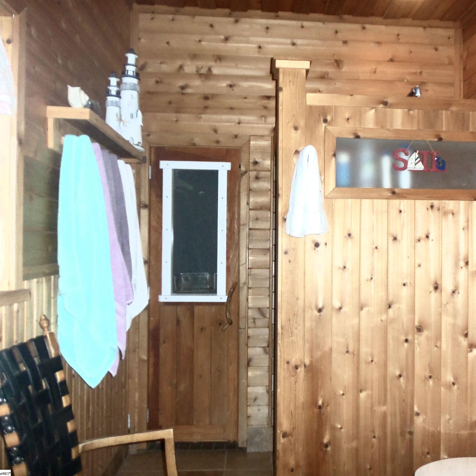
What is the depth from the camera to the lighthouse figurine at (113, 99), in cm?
259.2
